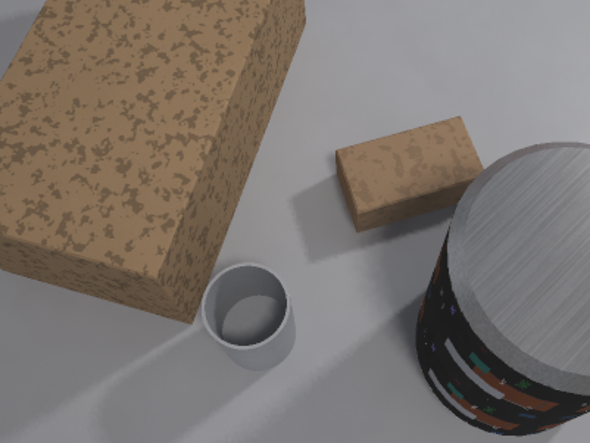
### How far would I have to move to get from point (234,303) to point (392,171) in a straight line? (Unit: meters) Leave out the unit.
0.09

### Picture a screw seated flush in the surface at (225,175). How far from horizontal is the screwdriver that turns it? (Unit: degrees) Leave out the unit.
0

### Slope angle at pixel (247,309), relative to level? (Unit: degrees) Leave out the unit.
0

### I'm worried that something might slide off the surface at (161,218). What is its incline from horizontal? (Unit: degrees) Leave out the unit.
0

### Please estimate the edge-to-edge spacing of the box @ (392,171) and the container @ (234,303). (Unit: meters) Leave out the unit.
0.04

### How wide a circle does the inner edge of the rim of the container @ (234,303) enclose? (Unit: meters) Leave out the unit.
0.03

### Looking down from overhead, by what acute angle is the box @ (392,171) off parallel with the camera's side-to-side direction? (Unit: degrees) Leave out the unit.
16

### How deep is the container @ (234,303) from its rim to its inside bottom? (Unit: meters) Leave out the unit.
0.04

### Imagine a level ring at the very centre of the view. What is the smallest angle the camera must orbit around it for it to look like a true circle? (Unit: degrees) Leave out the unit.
22

